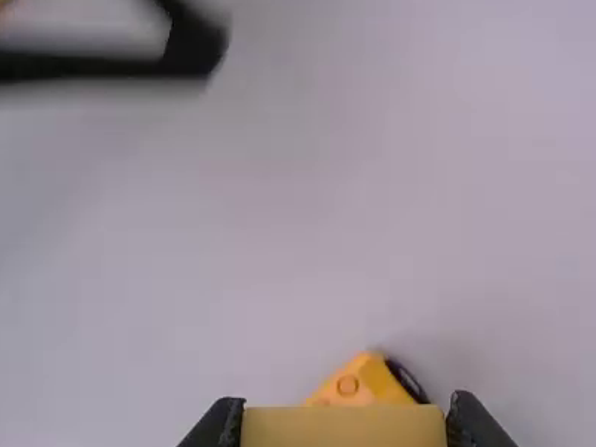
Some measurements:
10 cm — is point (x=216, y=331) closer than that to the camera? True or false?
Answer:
false
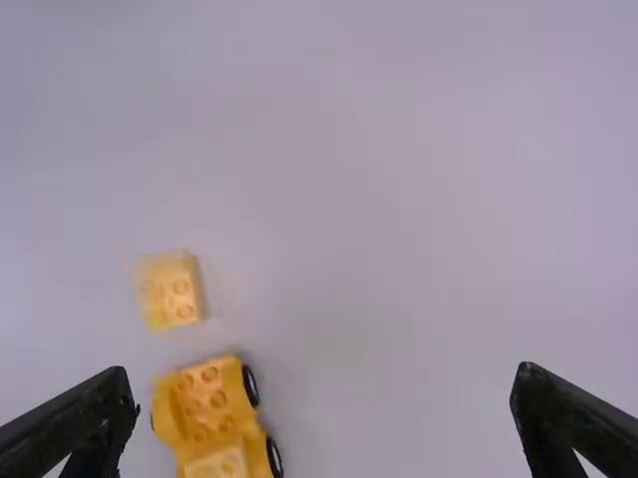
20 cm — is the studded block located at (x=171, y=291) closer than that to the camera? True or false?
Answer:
false
